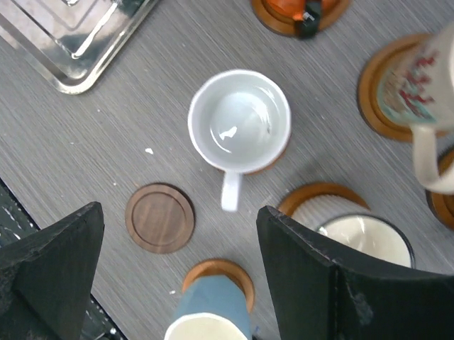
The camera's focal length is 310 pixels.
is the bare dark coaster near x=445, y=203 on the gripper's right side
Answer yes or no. Yes
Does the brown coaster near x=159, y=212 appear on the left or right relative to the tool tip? Left
